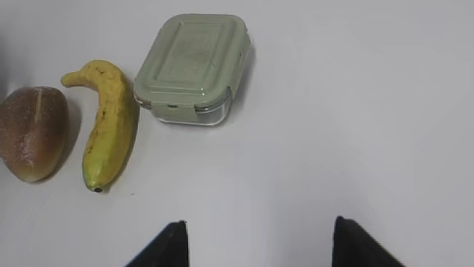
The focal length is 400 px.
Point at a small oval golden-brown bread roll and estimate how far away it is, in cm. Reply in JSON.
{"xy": [32, 132], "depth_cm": 40.3}
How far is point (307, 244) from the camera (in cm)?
36.0
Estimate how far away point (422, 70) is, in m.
0.464
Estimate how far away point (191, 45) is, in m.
0.441
